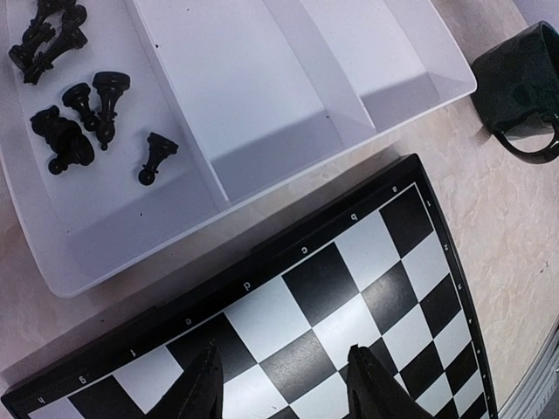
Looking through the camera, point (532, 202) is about 242 millimetres away.
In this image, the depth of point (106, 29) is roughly 133 millimetres.
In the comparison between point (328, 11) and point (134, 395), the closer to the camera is point (134, 395).
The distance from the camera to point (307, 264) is 146 millimetres.
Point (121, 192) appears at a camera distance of 135 millimetres.
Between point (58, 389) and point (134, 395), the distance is 40 millimetres.
